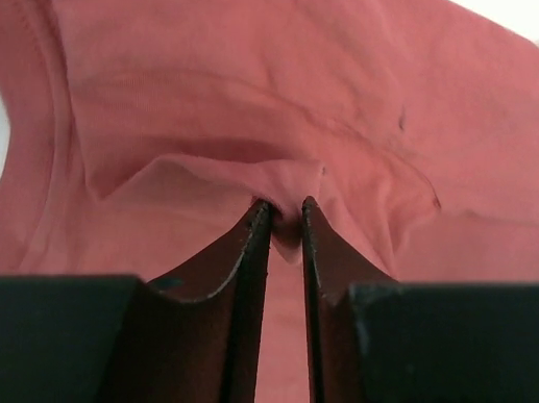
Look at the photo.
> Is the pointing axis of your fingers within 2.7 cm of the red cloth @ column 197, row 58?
nope
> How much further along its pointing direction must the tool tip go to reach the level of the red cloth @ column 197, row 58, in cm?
approx. 7 cm
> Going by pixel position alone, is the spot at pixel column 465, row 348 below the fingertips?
yep
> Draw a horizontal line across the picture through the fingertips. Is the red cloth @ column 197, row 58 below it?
nope
